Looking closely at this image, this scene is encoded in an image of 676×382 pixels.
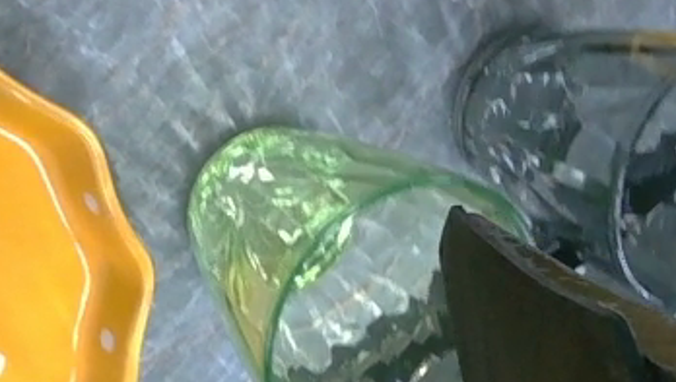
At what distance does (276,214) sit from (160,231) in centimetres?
7.3

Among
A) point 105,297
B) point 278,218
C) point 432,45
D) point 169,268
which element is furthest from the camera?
point 432,45

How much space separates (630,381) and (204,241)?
0.190 metres

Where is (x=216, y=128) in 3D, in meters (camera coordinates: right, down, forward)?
(-0.041, -0.021, 0.277)

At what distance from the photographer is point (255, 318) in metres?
0.213

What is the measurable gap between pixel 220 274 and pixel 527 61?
12.7 cm

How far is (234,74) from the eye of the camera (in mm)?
274

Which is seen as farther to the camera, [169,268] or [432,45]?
[432,45]

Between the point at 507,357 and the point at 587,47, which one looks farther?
the point at 587,47

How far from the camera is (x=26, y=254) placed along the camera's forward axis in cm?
25.0

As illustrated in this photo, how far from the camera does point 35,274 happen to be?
0.830 ft

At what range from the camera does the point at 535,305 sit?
110 millimetres

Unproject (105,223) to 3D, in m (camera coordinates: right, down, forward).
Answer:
(-0.070, 0.010, 0.247)

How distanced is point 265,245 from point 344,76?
9.6 cm

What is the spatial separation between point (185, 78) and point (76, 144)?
0.048 m

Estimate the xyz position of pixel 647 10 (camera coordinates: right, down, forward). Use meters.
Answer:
(0.123, -0.074, 0.353)

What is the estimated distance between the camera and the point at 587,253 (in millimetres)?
278

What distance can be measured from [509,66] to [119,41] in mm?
135

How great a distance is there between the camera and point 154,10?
0.832 feet

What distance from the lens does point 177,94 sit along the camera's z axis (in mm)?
267

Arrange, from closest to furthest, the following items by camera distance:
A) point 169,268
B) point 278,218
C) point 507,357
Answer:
point 507,357
point 278,218
point 169,268

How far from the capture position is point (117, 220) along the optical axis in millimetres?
245
